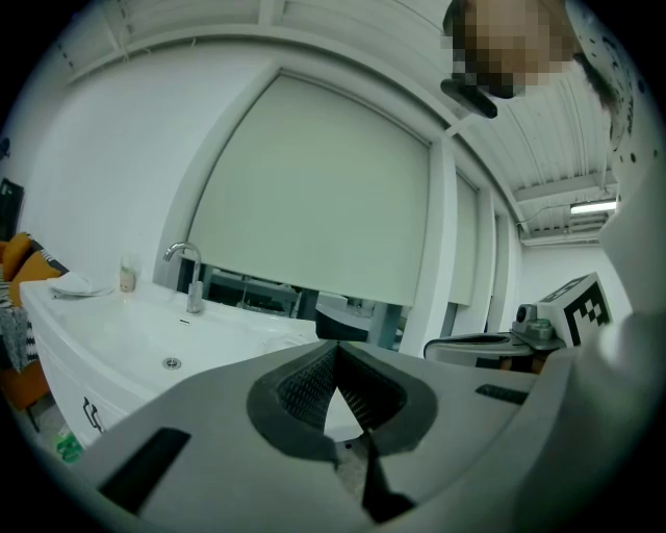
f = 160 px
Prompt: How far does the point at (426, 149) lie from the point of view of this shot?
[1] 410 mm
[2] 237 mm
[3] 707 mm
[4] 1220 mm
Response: 4

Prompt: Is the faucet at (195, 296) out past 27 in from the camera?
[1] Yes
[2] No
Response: 2

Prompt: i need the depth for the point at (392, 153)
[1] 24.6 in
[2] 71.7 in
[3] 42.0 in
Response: 3

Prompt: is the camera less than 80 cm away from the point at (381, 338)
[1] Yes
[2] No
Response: 2

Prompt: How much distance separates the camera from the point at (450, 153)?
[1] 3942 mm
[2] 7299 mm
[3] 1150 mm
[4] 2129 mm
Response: 3

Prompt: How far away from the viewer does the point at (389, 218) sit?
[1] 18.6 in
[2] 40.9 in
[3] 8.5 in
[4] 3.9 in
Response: 2

